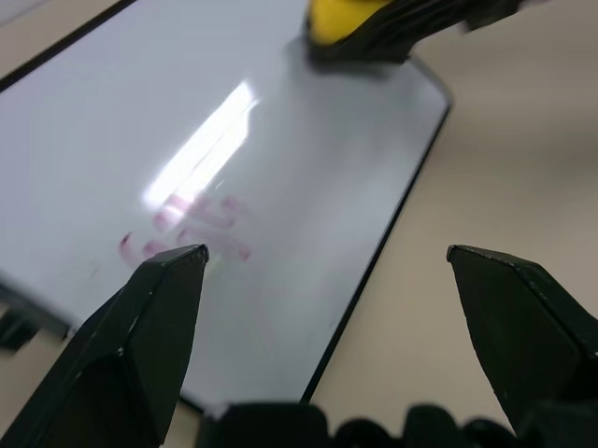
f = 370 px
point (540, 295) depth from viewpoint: 3 in.
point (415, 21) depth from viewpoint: 8 in.
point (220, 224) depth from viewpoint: 7 in.
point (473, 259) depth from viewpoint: 4 in.
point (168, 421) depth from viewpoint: 3 in.
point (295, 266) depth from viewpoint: 8 in.
